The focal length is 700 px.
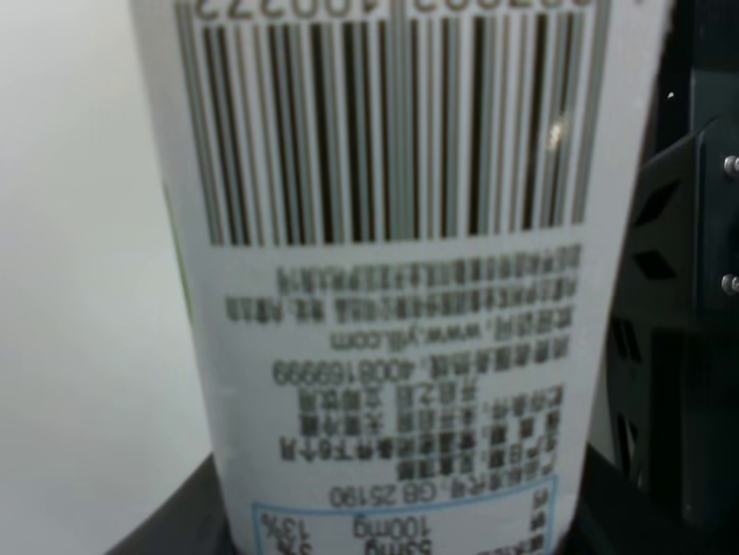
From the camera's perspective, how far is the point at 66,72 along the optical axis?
28.0cm

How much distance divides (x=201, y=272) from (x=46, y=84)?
257 millimetres

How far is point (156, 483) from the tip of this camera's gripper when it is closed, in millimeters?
196

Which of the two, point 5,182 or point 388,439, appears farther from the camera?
point 5,182

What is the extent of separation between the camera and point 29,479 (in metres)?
0.272

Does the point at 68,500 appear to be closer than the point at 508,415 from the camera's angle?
No

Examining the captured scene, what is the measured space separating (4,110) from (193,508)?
24.7cm

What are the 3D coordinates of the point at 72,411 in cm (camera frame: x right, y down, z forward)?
(-11.7, 5.2, 27.7)

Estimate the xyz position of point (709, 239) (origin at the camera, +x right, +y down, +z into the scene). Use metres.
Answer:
(0.127, -0.015, 0.268)

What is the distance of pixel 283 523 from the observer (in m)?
0.071

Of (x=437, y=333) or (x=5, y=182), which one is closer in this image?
(x=437, y=333)

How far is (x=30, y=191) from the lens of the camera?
10.85 inches

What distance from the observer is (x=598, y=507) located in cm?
8.0

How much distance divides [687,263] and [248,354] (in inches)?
9.98

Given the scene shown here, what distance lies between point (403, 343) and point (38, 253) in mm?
252

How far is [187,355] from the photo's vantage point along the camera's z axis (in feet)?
0.953

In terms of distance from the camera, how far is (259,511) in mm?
71

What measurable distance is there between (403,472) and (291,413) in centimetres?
1.2

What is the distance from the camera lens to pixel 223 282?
0.060 metres

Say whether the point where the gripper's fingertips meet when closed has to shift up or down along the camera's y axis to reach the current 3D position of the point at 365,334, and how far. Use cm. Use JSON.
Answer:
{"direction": "up", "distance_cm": 2.3}

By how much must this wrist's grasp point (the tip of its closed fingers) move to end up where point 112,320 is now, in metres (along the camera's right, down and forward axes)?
(-0.107, -0.011, 0.163)

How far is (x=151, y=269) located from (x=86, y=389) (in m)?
0.053

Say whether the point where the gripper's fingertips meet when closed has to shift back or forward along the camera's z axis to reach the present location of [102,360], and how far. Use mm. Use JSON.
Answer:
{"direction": "forward", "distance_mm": 161}

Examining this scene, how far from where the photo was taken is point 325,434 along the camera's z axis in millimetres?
66

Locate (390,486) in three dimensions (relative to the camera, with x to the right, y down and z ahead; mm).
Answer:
(2, 20, 68)
